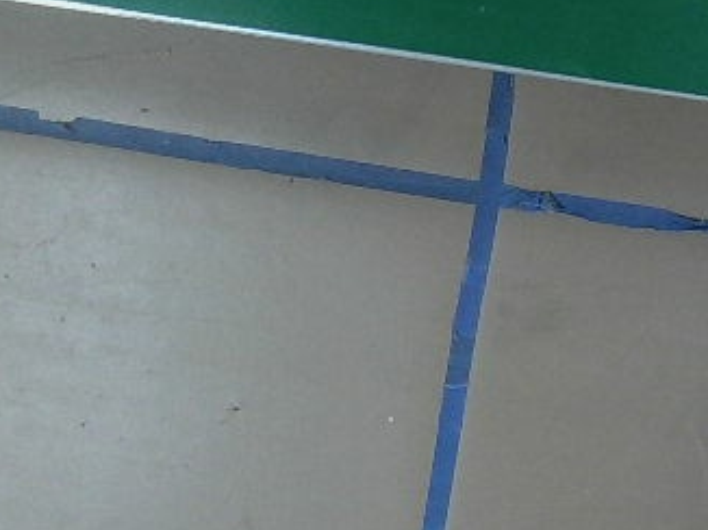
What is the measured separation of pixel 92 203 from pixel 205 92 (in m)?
0.068

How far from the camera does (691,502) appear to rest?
434 millimetres

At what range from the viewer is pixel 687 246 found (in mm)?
418

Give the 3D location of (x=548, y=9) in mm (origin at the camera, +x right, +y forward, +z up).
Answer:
(66, 341, 87)

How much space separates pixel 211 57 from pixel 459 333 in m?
0.155

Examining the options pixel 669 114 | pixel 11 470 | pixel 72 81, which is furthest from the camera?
pixel 11 470

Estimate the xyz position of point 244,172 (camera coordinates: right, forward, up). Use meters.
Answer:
(-0.046, 0.435, 0.039)

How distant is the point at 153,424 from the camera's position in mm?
458

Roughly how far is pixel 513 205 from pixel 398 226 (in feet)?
0.163

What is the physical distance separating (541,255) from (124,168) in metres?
0.180

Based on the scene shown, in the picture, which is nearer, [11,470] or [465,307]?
[465,307]

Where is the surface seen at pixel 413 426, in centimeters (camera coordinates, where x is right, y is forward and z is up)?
(2.6, 44.4, -7.1)

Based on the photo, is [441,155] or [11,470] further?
[11,470]

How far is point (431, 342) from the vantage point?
0.437m

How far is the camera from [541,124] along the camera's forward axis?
0.417 meters

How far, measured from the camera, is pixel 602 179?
418 mm

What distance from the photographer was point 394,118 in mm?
424

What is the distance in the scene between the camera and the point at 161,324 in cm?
45.0

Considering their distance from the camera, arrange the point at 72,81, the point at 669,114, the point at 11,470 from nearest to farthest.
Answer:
1. the point at 669,114
2. the point at 72,81
3. the point at 11,470

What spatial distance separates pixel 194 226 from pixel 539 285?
0.490 ft

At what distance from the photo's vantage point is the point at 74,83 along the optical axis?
1.436 ft

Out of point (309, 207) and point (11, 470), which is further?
point (11, 470)

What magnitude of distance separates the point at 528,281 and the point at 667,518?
124 mm
